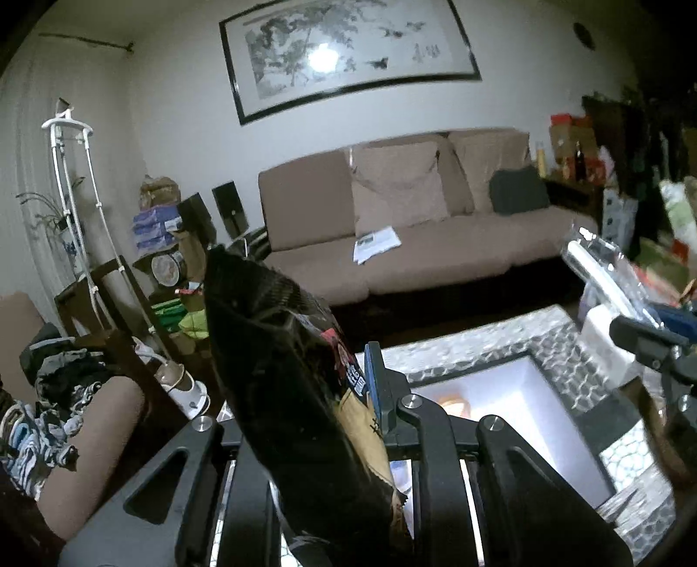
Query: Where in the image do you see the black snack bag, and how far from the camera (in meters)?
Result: 288,375, 0.05 m
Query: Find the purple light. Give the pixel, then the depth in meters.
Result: This photo doesn't show any purple light.
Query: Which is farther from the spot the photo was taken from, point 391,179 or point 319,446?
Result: Point 391,179 is deeper.
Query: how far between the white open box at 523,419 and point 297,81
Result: My estimate is 1.96 m.
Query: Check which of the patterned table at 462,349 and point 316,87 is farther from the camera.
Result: Point 316,87 is the more distant one.
